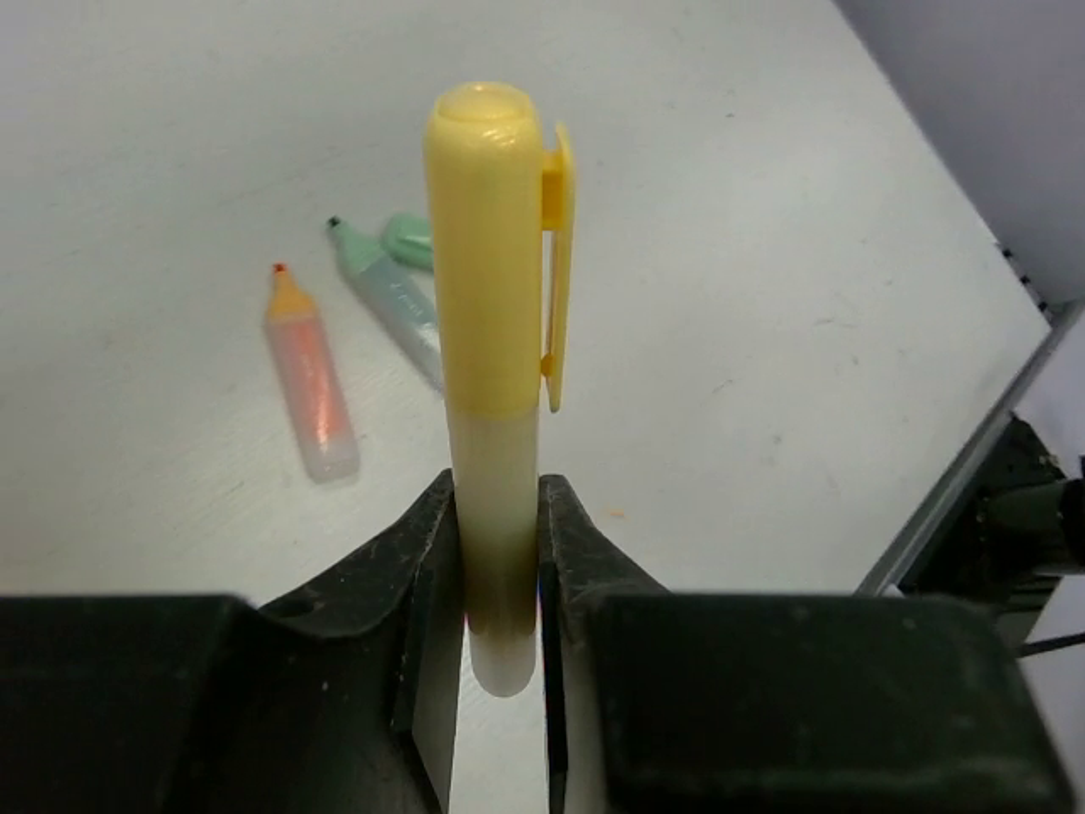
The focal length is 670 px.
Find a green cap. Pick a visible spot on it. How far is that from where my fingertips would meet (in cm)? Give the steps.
Where the fingertips would meet: pixel (505, 488), depth ≈ 14.9 cm
Green cap: pixel (404, 238), depth ≈ 33.4 cm
Forward = object depth - fingertip depth = 33.4 - 14.9 = 18.5 cm
Right of the fingertips ≈ -5.8 cm
Down from the fingertips ≈ -10.5 cm
Total distance = √(forward² + right² + down²) = √(18.5² + (-5.8)² + (-10.5)²) = 22.0 cm
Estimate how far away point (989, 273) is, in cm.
55.5
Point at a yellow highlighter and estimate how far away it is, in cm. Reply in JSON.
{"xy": [502, 190], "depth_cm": 7.4}
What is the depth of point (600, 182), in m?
0.411
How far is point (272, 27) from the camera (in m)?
0.347
